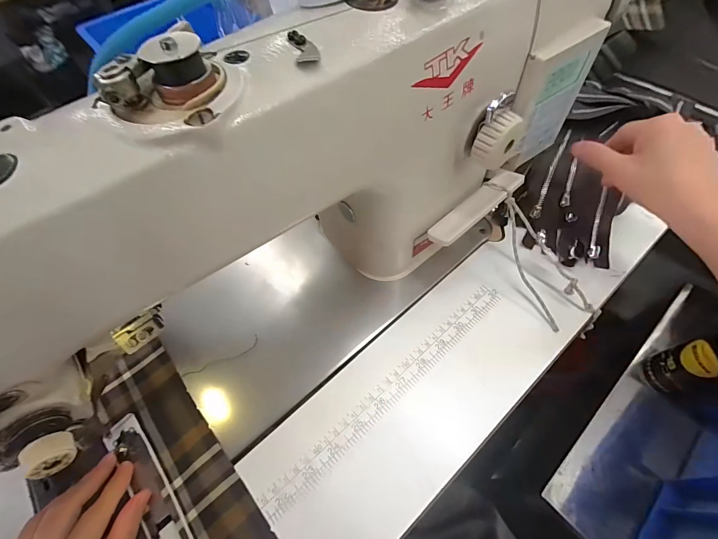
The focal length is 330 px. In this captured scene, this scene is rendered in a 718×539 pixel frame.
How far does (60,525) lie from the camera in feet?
0.713

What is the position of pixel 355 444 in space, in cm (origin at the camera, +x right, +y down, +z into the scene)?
(-0.3, 14.2, 26.8)

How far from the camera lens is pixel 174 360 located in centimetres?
31.3

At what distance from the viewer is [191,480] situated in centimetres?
25.9

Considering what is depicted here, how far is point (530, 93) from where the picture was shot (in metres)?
0.253

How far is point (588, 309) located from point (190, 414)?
36.8 centimetres

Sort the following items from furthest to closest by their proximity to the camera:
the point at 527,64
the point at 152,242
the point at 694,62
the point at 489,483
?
the point at 489,483
the point at 694,62
the point at 527,64
the point at 152,242

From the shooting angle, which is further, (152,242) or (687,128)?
(687,128)

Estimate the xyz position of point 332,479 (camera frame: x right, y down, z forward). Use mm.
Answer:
(-21, 163, 257)

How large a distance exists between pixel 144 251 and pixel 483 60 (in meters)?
0.228

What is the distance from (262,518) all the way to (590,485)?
22.73 inches

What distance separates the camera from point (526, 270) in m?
0.339

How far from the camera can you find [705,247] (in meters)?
0.244

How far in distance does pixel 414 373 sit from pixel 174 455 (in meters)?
0.209

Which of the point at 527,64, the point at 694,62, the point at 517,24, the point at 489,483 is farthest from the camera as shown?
the point at 489,483

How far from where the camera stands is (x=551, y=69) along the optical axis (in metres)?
0.249

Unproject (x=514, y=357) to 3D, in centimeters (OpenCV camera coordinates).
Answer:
(13.9, 7.9, 29.5)

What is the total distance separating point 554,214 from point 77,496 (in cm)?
48.0

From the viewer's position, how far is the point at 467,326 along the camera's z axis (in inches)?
12.28

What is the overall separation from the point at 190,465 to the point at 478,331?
0.269 meters

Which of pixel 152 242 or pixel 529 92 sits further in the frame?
pixel 529 92

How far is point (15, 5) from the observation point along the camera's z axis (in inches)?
42.82

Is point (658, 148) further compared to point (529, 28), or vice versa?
point (658, 148)
